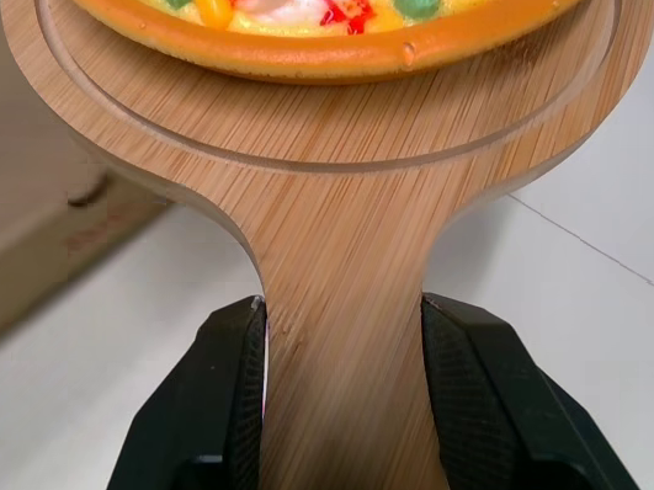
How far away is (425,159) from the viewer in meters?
0.115

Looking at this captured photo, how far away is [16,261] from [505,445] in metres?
0.169

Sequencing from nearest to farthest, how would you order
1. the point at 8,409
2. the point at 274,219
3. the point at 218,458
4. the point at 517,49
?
the point at 218,458 → the point at 274,219 → the point at 517,49 → the point at 8,409

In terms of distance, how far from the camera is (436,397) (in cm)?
8.7

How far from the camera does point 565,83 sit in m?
0.126

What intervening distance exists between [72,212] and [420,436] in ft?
0.489

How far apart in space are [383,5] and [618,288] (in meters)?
0.224

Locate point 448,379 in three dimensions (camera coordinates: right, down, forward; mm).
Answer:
(20, 22, 80)

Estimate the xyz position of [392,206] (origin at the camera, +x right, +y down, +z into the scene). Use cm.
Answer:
(1.4, -0.9, 10.9)

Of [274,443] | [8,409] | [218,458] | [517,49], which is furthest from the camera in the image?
[8,409]

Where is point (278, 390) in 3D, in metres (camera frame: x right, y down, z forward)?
(-0.009, 0.027, 0.088)

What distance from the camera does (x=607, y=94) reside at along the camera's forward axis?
12.6cm

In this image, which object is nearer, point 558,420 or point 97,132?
point 558,420

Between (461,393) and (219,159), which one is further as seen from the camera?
(219,159)

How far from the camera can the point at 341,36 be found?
0.341 feet

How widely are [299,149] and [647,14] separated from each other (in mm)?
106

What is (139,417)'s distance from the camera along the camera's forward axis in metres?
0.063

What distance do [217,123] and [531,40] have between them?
0.084 m

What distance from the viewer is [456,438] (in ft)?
0.253

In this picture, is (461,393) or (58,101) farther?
(58,101)

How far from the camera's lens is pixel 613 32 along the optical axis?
134mm

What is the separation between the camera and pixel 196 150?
4.49 inches

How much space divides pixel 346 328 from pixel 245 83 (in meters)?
0.066
